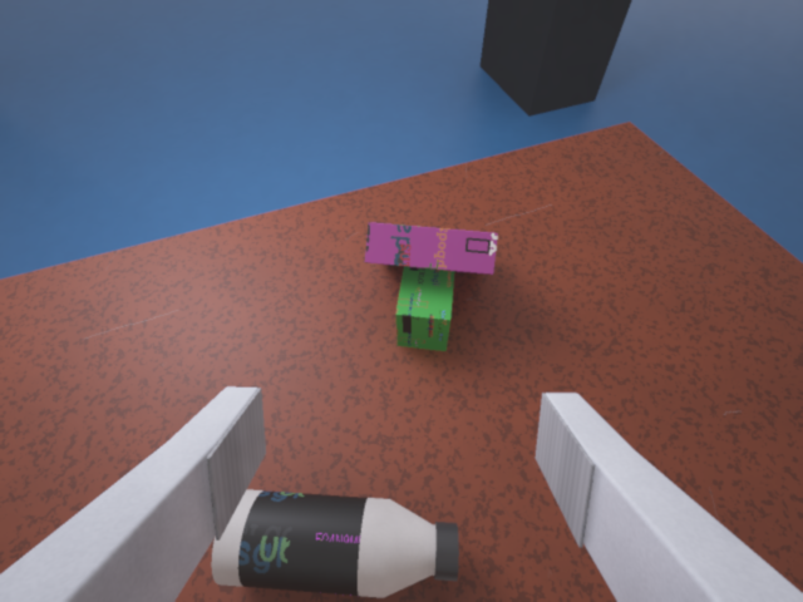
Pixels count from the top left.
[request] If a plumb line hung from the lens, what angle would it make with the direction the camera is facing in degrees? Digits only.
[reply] 35
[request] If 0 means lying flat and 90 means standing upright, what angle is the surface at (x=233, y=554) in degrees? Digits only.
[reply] 27
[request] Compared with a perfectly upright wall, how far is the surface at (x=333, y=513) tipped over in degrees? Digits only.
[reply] 60
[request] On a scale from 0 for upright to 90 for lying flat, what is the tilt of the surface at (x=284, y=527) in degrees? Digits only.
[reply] 83
